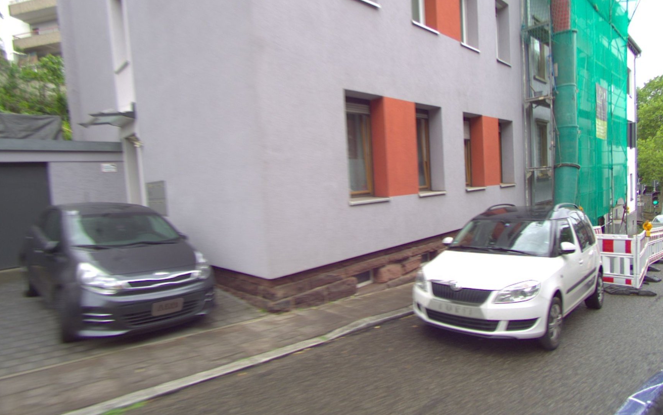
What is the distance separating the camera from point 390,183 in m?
7.00

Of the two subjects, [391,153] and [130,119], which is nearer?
[391,153]

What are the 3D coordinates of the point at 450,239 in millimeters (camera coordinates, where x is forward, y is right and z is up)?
(5751, 1821, -461)

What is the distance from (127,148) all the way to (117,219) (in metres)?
4.84

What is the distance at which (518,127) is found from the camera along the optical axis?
441 inches

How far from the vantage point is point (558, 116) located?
1088 centimetres

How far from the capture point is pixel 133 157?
374 inches

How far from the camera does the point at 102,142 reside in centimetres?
916

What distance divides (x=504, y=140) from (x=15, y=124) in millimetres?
14474

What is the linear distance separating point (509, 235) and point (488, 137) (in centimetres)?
442

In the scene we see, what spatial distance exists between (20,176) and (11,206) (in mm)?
645

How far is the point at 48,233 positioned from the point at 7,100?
779 inches

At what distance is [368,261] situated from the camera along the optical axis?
6778 mm

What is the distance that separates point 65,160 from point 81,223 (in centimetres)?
391

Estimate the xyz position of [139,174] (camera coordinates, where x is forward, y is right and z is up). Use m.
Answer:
(8.83, -4.40, 0.73)

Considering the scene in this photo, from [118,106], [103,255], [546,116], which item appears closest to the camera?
[103,255]

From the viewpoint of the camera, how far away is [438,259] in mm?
4937

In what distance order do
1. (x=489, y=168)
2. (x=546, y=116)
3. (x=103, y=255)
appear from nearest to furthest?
(x=103, y=255)
(x=489, y=168)
(x=546, y=116)

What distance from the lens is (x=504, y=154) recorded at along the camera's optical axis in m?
11.3

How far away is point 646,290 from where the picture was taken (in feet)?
23.1

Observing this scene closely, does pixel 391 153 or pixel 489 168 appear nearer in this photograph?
pixel 391 153

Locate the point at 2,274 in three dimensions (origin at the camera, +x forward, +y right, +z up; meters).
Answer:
(7.62, -6.50, -1.28)
